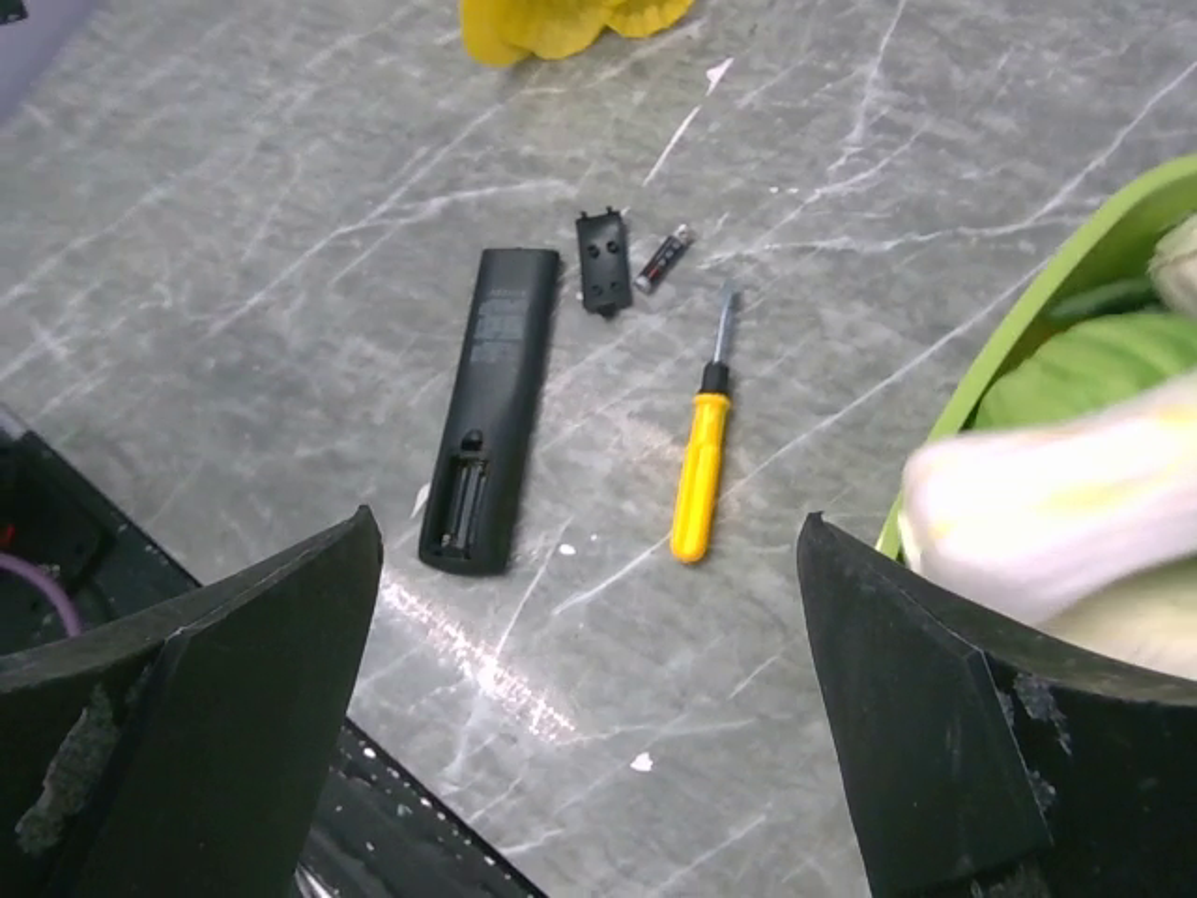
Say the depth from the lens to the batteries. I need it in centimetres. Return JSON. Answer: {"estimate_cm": 40.4}
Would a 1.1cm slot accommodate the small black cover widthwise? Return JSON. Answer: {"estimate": false}
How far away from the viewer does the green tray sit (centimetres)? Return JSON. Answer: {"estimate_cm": 27.8}
